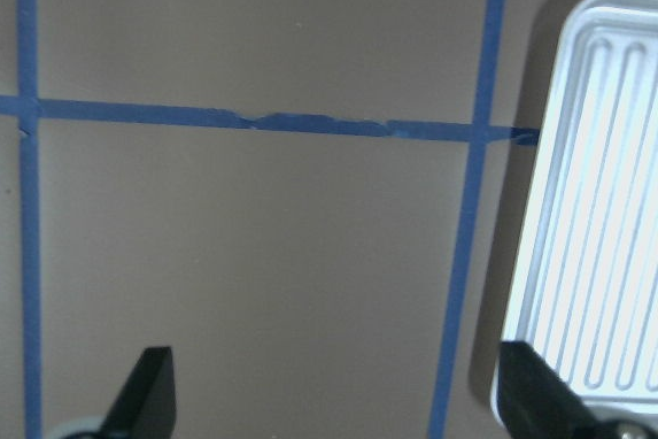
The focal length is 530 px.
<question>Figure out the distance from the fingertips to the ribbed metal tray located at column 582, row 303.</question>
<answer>221 millimeters</answer>
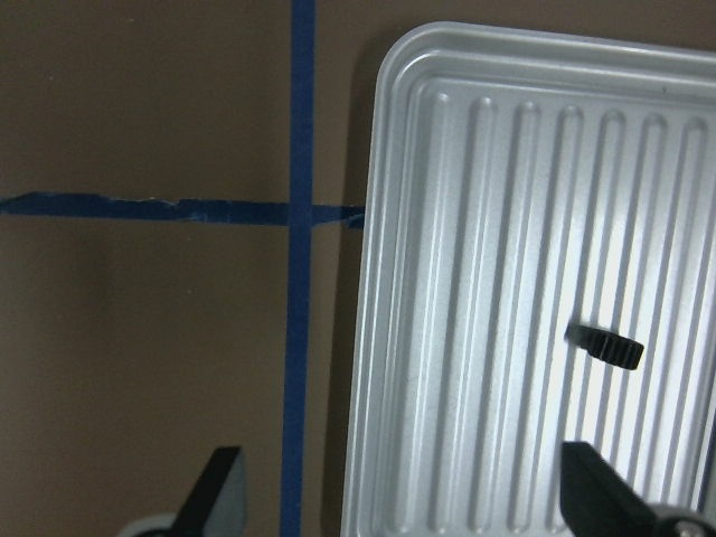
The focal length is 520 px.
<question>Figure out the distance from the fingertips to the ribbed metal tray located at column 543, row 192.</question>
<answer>137 millimeters</answer>
